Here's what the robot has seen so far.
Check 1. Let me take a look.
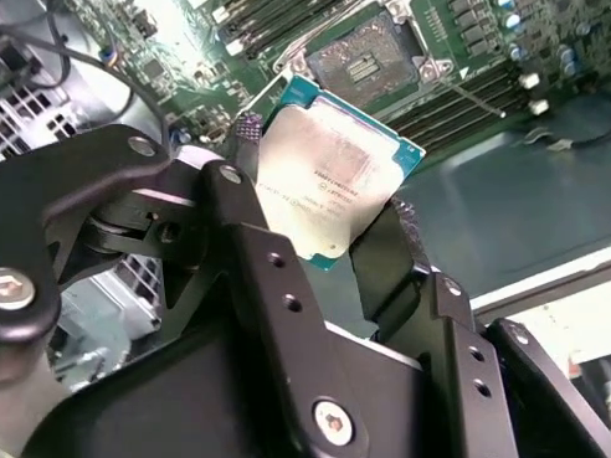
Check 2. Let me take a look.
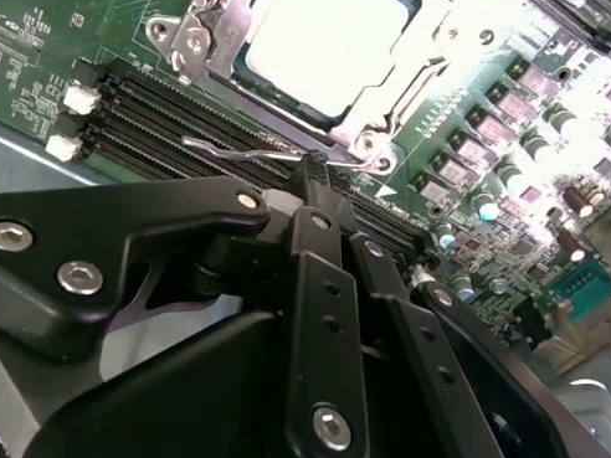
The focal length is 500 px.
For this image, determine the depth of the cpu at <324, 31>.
15.6 centimetres
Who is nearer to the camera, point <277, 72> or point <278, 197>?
point <278, 197>
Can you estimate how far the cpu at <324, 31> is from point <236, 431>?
12.9 centimetres
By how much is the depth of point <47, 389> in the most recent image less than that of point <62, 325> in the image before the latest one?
29.1 centimetres
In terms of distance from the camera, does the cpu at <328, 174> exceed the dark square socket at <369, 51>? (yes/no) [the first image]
no
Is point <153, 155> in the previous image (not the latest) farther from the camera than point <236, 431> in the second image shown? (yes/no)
yes
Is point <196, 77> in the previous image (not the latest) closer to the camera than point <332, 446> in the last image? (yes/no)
no
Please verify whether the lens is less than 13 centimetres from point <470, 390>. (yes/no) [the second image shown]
yes
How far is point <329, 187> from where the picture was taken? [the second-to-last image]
14.6 centimetres
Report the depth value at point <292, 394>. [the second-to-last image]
6.3 centimetres
